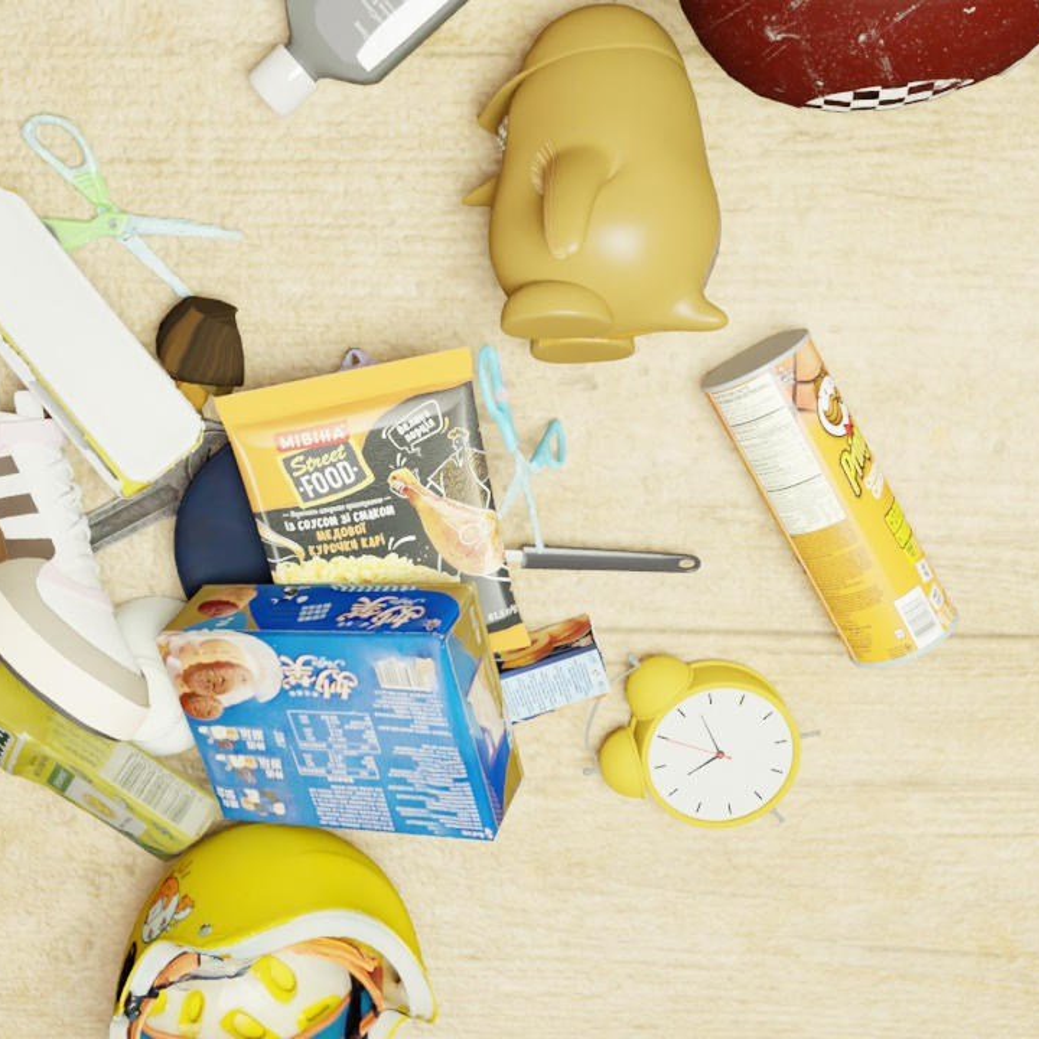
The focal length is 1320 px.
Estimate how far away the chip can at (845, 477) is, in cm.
86.2
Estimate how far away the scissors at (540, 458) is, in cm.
84.6
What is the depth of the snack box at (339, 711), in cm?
85.8
